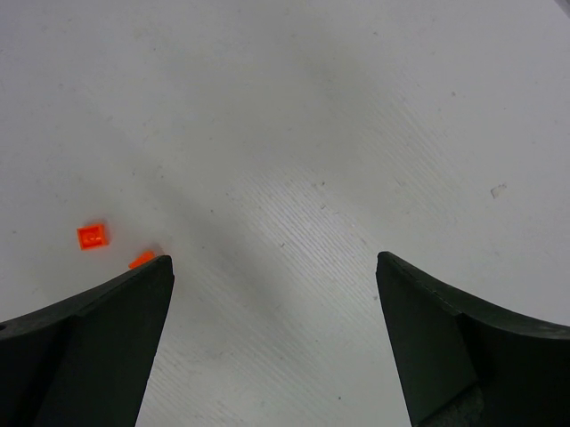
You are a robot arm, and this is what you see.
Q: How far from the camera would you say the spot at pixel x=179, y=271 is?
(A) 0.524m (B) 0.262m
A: (B) 0.262m
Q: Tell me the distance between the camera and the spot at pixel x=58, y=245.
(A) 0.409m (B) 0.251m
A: (B) 0.251m
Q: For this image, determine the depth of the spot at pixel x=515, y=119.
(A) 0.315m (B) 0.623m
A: (A) 0.315m
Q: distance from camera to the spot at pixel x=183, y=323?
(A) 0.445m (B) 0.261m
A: (B) 0.261m
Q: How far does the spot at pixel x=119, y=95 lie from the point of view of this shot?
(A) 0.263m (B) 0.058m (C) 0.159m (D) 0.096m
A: (A) 0.263m
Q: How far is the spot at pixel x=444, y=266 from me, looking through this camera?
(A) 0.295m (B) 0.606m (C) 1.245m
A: (A) 0.295m
